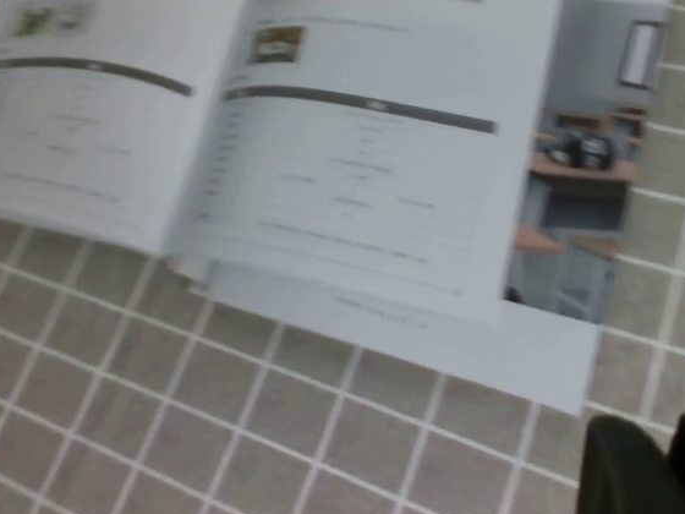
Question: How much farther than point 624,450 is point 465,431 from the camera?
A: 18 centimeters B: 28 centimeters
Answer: B: 28 centimeters

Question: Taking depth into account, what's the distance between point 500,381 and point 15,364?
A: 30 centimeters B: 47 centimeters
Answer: A: 30 centimeters

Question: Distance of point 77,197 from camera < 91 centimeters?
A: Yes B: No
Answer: A: Yes

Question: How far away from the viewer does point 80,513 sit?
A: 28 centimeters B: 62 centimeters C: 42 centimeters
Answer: C: 42 centimeters

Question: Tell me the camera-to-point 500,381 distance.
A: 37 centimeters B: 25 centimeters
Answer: A: 37 centimeters

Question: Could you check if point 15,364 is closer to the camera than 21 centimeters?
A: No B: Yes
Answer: A: No

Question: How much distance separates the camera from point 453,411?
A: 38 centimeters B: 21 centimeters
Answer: A: 38 centimeters

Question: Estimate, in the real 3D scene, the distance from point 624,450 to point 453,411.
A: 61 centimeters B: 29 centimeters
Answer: B: 29 centimeters

